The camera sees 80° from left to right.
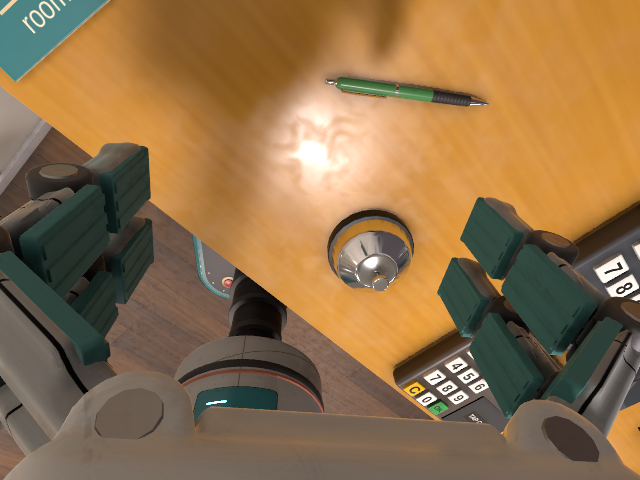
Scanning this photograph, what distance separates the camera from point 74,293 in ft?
0.337

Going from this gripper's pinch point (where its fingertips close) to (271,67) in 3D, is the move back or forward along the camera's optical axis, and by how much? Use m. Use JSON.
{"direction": "forward", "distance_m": 0.157}

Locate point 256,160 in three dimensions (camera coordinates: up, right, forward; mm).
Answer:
(72, -58, 345)

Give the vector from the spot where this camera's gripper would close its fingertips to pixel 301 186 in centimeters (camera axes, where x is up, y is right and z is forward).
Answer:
(4.7, -1.4, 21.2)

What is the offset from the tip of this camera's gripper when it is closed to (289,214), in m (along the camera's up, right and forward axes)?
(0.021, -0.027, 0.227)

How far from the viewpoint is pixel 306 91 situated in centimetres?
31.7

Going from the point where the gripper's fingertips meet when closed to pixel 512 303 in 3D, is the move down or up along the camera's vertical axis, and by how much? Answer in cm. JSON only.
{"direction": "down", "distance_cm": 2.4}

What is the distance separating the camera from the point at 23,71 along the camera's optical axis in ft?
0.967

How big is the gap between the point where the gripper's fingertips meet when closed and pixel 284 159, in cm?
21.1

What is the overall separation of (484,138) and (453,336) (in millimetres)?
243

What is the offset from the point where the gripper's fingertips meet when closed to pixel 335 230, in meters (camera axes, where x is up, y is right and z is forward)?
(0.005, 0.019, 0.233)

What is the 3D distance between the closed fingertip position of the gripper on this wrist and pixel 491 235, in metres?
0.066

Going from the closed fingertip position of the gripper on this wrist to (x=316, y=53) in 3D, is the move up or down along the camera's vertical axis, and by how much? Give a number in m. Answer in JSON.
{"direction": "up", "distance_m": 0.144}

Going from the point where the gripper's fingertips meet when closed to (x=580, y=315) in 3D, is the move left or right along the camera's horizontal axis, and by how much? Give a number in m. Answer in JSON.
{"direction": "right", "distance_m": 0.068}

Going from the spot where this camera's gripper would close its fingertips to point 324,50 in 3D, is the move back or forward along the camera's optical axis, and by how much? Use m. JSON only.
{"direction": "forward", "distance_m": 0.152}

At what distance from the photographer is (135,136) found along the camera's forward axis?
32.8 centimetres

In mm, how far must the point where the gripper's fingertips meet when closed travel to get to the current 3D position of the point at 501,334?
76

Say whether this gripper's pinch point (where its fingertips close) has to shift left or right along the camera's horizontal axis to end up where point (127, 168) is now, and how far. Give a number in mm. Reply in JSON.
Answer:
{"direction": "left", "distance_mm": 55}

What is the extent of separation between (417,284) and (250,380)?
33.2cm

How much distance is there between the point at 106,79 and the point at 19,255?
27.7 cm
